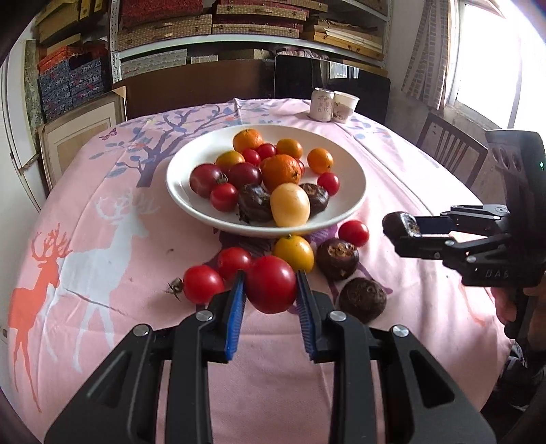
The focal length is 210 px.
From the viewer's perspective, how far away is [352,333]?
6.4 cm

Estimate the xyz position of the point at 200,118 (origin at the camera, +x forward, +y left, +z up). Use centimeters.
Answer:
(47.5, 18.0, 27.7)

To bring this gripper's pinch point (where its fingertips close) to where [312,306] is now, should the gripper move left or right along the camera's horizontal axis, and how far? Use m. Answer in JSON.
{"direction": "right", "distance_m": 0.018}

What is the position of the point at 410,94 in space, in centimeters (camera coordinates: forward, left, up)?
(109.1, -105.6, 98.5)

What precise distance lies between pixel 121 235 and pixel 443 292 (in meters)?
0.363

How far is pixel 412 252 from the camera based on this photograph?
14.3cm

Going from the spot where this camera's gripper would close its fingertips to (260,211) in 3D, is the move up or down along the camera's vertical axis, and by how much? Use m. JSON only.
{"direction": "up", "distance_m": 0.047}

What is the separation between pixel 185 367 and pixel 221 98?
1287 millimetres

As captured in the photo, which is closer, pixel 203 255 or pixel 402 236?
pixel 402 236

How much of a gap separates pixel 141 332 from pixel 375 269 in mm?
203

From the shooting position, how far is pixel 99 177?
0.883ft

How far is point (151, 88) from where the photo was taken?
84.5cm

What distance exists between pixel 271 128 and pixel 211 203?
0.199 metres

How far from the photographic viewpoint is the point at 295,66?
3.164 feet

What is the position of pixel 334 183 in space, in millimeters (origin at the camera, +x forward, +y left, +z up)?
(239, -77, 49)

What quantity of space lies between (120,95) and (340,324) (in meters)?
1.291

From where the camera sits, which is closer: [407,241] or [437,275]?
[407,241]

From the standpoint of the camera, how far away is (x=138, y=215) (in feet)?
0.713

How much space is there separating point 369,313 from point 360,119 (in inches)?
24.29

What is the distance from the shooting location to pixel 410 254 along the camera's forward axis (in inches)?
5.71

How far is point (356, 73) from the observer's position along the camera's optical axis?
3.555 ft

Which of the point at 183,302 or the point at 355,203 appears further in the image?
the point at 355,203

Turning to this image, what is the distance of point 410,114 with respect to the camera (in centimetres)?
118.0

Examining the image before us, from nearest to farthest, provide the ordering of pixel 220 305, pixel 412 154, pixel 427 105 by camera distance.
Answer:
pixel 220 305 < pixel 412 154 < pixel 427 105

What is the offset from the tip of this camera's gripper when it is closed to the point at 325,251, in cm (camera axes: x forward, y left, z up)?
(5.1, -4.9, 1.1)

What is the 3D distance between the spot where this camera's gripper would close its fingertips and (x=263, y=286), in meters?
0.025

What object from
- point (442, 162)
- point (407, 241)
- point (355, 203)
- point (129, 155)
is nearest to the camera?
point (407, 241)
